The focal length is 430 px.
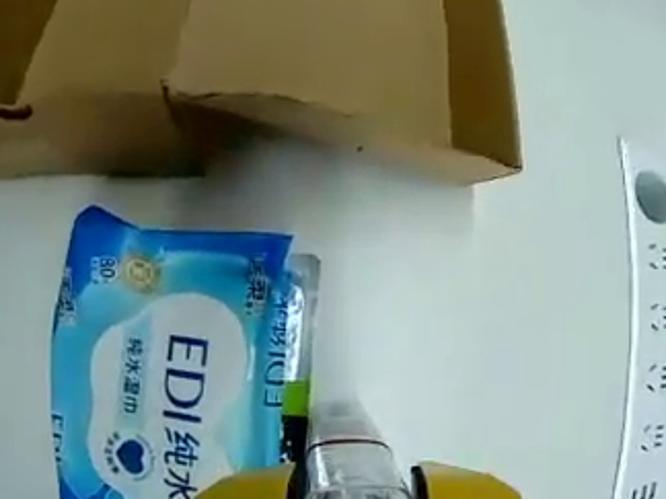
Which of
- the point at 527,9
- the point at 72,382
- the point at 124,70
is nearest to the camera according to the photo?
the point at 72,382

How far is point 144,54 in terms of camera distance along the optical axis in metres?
0.236

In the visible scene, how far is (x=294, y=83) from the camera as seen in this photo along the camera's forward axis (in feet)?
0.585

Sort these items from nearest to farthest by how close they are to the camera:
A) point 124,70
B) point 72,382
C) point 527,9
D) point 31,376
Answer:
point 72,382, point 31,376, point 124,70, point 527,9

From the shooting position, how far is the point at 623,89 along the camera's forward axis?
0.265 m

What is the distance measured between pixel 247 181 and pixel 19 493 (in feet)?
0.781

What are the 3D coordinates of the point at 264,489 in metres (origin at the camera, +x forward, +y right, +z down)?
(0.088, -0.017, 0.055)

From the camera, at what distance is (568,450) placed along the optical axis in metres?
0.210

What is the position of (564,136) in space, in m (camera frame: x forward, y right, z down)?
(0.249, 0.150, -0.077)

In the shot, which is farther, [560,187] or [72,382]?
[560,187]

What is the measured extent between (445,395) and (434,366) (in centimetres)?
1.7

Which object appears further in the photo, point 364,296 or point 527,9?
point 527,9

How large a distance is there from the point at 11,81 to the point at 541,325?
368 mm

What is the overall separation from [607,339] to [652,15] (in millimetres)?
332

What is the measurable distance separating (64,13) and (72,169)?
145 millimetres

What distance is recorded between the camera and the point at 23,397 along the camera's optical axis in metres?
0.193

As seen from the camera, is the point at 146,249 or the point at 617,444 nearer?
the point at 146,249

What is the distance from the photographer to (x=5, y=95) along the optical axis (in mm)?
210

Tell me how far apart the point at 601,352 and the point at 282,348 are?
19.3cm

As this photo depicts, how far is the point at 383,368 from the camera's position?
0.699ft

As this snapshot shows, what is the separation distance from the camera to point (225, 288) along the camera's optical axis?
177 mm

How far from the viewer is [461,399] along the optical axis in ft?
0.697

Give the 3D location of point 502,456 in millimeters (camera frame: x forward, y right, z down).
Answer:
(207, 94, 115)
